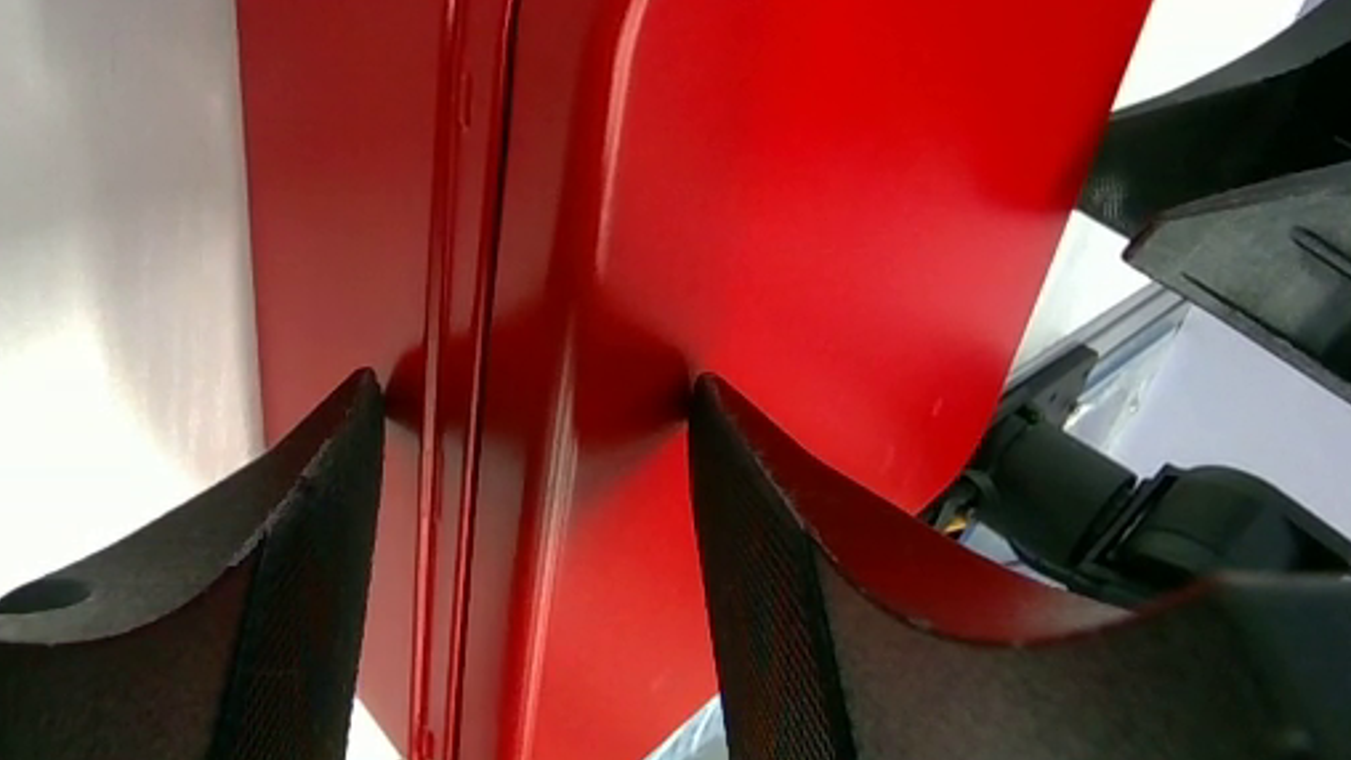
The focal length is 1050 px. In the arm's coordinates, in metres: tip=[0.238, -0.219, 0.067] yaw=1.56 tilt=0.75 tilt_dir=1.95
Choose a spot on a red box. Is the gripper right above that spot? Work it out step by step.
Red box: pixel (676, 51)
Going straight down, the gripper lands at: (534, 396)
Error right in the image ≈ 0.005 m
Error up in the image ≈ 0.057 m
Image right, in the arm's axes = (cos(yaw), sin(yaw)) = (cos(1.56), sin(1.56)) = (0.011, 1.000)
Image up, in the arm's axes = (-sin(yaw), cos(yaw)) = (-1.000, 0.011)
Move = error right × image right + error up × image up = 0.005 × (0.011, 1.000) + 0.057 × (-1.000, 0.011) = (-0.057, 0.006) m
Target = tip + move = (0.238, -0.219) + (-0.057, 0.006) = (0.181, -0.213) m
Distance to move = √((-0.057)² + 0.006²) = 0.057 m
Lined up (within 0.02 m)? 0.057 ≥ 0.02, so no
